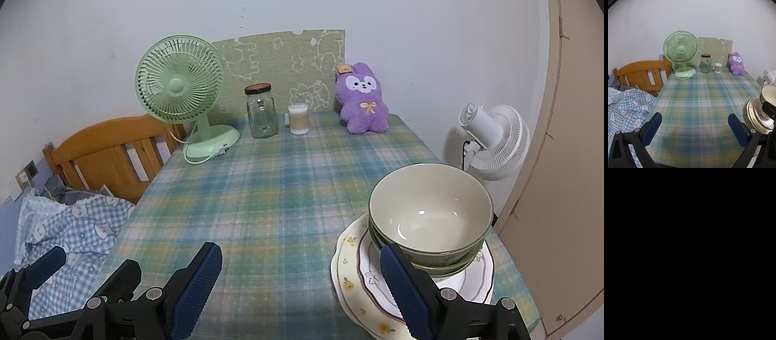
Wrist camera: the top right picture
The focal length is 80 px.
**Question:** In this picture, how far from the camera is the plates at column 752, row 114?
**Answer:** 9 inches

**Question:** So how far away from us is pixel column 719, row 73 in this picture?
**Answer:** 24 inches

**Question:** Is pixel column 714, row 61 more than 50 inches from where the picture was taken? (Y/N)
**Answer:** N

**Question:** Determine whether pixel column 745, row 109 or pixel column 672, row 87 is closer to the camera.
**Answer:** Pixel column 745, row 109

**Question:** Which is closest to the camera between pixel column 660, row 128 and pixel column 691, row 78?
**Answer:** Pixel column 660, row 128

